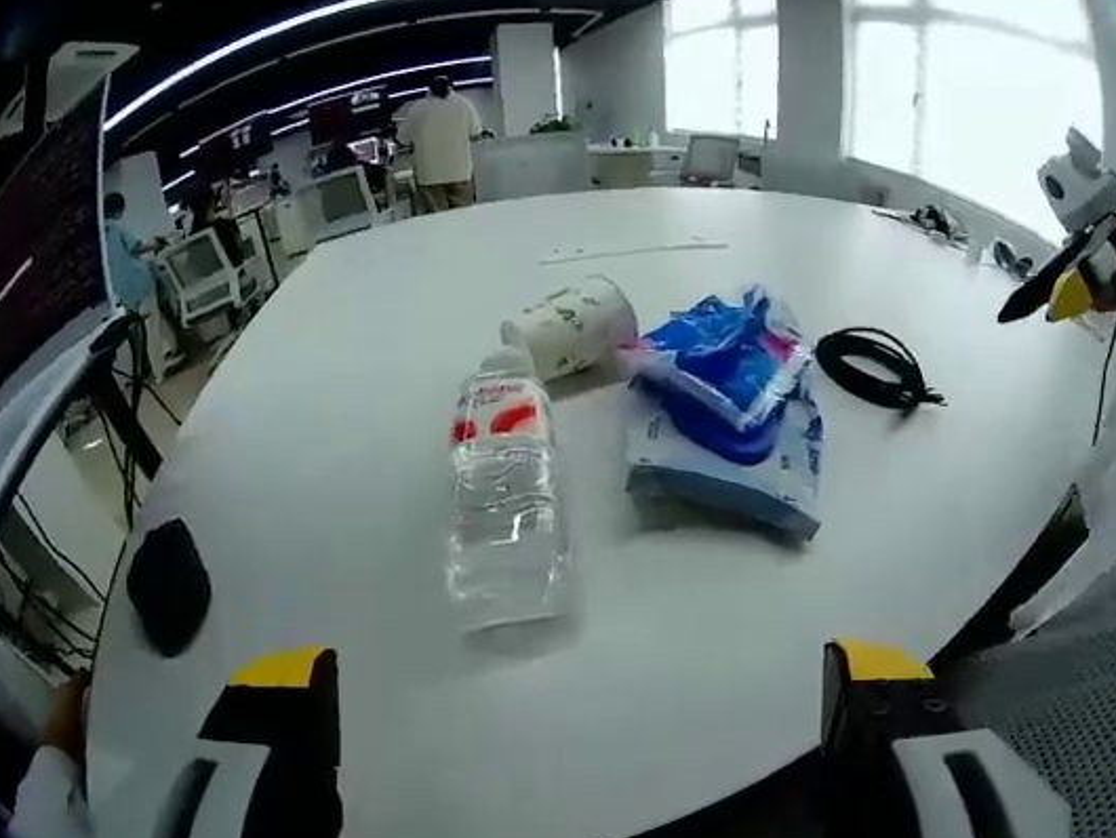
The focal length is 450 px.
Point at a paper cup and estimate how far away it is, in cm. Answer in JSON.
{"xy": [582, 323], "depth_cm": 29.6}
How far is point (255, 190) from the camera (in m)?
2.16
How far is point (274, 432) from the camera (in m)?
0.30
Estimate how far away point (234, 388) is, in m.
0.37
